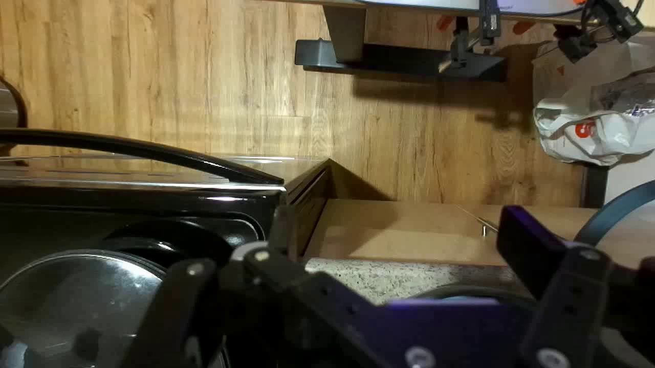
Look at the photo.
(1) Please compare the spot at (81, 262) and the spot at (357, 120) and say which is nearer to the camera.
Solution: Closer: the spot at (81, 262)
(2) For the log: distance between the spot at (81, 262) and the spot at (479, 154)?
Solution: roughly 1.2 m
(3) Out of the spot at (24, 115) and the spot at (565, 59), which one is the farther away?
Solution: That's the spot at (24, 115).
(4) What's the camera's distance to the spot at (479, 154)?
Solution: Close to 1.3 m.
